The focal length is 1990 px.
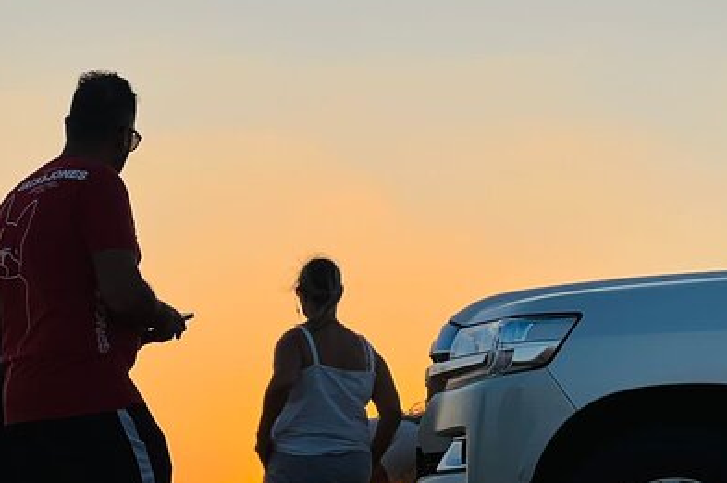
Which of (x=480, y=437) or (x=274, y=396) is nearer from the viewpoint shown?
(x=480, y=437)

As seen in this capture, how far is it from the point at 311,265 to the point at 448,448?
162 centimetres

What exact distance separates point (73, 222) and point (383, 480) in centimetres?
413

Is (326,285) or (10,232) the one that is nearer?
(10,232)

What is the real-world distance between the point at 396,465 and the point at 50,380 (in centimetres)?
397

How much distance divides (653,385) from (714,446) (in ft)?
0.95

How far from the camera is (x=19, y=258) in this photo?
6027 mm

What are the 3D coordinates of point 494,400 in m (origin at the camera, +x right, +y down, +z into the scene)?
(0.46, 0.56, 6.96)

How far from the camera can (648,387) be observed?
6.74 meters

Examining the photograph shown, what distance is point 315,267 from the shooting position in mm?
8573

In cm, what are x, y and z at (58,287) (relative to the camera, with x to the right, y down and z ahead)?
(-91, 14, 594)

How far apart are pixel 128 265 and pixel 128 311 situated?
0.45 ft

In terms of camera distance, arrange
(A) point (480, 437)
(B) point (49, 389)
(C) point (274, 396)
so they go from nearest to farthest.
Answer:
1. (B) point (49, 389)
2. (A) point (480, 437)
3. (C) point (274, 396)

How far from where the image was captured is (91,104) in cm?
608

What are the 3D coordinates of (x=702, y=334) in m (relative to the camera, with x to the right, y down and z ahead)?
(1.15, 0.31, 6.72)

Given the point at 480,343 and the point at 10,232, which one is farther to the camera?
the point at 480,343

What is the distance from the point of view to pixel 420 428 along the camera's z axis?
294 inches

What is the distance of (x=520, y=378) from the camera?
6.94m

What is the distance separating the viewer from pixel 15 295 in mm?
6044

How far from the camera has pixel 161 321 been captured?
6.02 meters

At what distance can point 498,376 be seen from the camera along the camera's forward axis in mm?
7005

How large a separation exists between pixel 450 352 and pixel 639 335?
2.70 ft

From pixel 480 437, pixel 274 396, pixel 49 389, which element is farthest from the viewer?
pixel 274 396
